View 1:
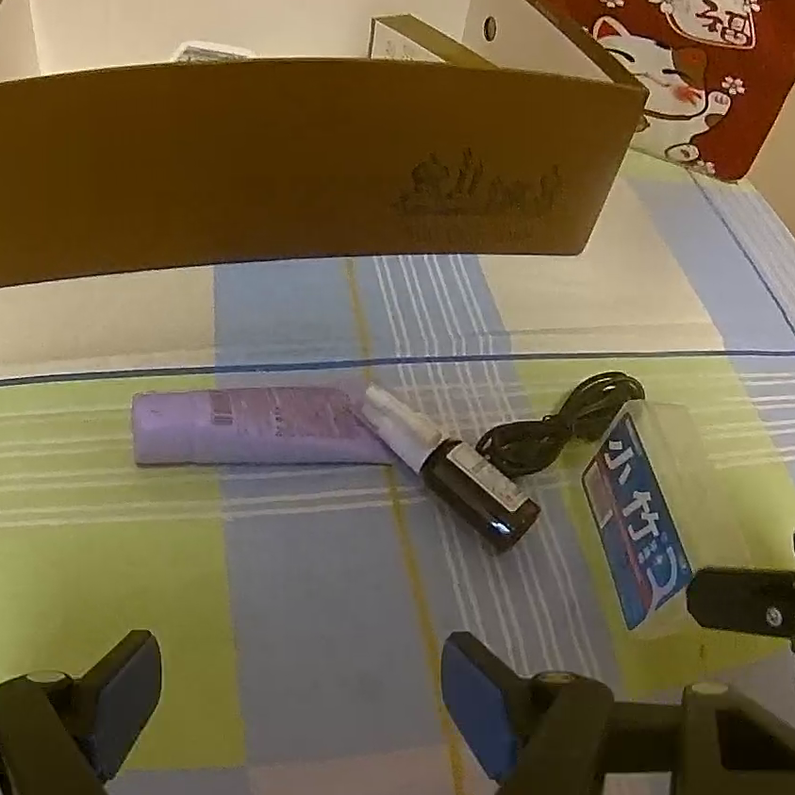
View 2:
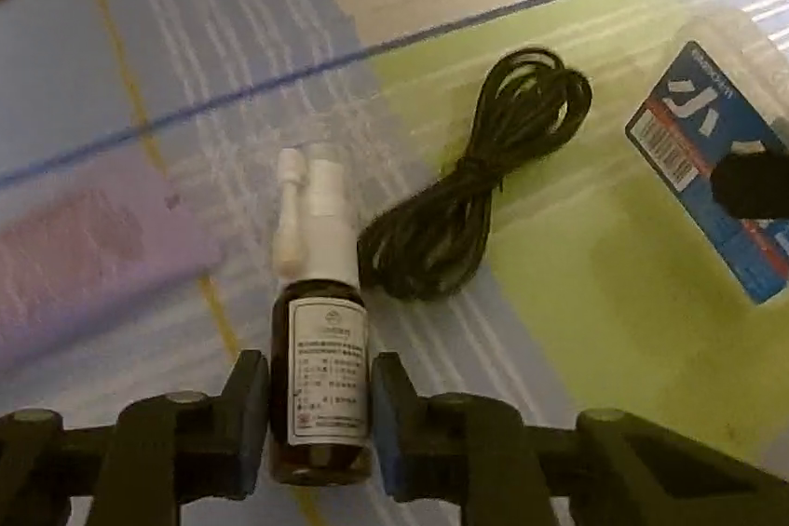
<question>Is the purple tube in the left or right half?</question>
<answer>left</answer>
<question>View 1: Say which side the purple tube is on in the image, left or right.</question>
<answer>left</answer>
